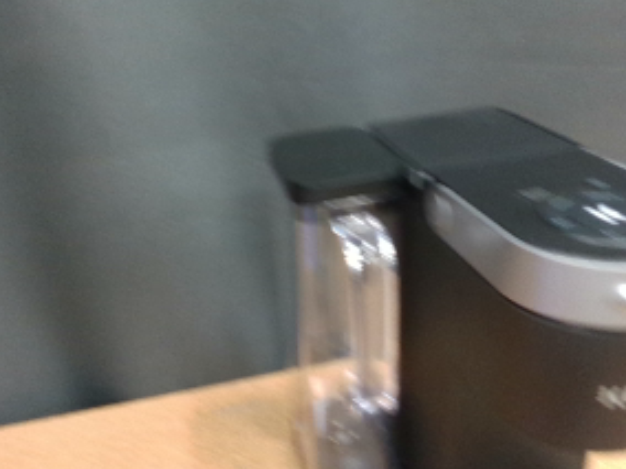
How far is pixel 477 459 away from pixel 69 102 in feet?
1.439

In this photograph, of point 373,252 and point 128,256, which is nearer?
point 373,252

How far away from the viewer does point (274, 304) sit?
71.7 centimetres

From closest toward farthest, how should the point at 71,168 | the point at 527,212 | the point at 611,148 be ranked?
the point at 527,212, the point at 71,168, the point at 611,148

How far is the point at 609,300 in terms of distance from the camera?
0.311m

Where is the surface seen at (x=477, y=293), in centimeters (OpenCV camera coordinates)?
(9.3, 3.4, 38.1)

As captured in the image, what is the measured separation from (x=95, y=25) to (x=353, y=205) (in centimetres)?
28.8

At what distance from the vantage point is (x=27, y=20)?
555 millimetres

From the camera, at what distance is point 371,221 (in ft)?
1.452

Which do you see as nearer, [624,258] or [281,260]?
[624,258]

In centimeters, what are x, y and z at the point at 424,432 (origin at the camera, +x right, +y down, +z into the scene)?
(8.3, 14.8, 50.4)

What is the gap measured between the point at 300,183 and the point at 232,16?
0.740 ft

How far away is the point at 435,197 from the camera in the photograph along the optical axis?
0.418 meters

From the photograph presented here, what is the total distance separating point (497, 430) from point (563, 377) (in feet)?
0.470

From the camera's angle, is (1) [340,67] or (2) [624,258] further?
(1) [340,67]

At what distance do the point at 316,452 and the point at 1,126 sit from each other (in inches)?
15.15

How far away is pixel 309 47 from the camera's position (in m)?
0.610

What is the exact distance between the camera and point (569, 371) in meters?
0.336

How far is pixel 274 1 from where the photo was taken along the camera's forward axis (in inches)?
23.13

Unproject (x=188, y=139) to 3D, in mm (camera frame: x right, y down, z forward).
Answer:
(-115, -87, 623)

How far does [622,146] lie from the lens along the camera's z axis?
27.30 inches

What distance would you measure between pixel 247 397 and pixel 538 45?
45.6cm

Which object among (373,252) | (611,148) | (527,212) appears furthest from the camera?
(611,148)
